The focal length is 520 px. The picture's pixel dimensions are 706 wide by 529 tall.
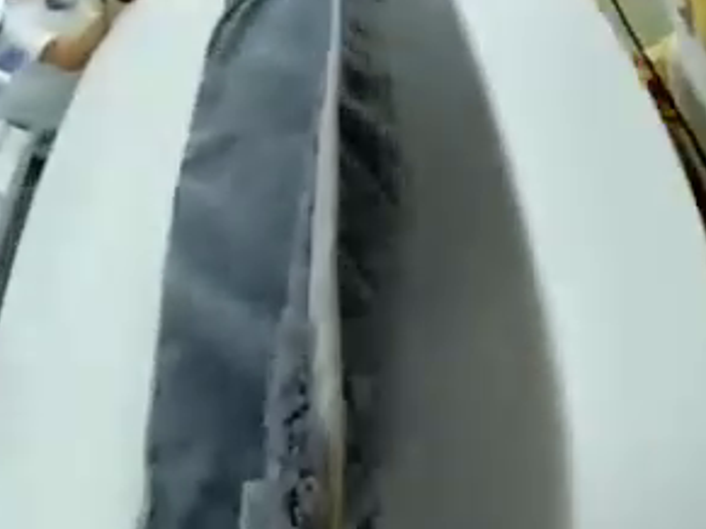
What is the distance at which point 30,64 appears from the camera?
176.7cm

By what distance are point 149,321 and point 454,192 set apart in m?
0.294

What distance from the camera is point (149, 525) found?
0.302 meters

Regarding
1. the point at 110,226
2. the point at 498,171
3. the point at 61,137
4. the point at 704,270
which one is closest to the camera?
the point at 704,270

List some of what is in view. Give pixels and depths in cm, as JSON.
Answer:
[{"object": "white tabletop", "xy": [542, 338], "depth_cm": 20.1}]

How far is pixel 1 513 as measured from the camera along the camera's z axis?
0.601 metres

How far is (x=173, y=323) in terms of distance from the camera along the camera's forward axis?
1.206ft

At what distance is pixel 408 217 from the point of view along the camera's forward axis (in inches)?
10.74

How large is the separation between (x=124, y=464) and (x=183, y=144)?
13.06 inches

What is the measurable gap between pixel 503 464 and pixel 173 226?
33.6cm

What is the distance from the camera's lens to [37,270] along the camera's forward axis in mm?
811

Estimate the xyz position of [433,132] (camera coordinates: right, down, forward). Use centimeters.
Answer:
(4.6, -7.8, 28.7)

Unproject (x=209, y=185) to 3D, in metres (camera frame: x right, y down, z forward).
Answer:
(-0.115, -0.067, 0.403)

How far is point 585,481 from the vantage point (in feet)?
0.543

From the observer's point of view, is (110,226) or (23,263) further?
(23,263)

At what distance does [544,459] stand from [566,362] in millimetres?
40

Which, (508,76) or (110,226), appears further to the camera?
(110,226)

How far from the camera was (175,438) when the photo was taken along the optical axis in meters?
0.316
